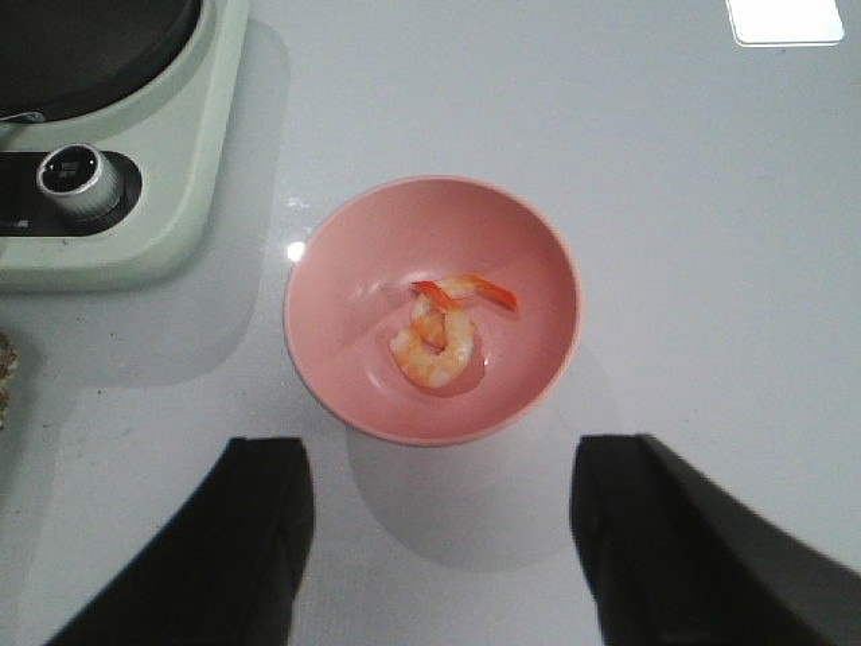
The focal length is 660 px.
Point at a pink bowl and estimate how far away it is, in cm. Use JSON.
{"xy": [410, 229], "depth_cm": 34.0}
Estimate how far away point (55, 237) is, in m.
0.32
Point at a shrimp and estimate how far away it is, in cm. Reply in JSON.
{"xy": [428, 369], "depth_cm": 33.0}
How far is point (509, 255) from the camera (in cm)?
33.7
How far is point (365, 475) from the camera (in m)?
0.33
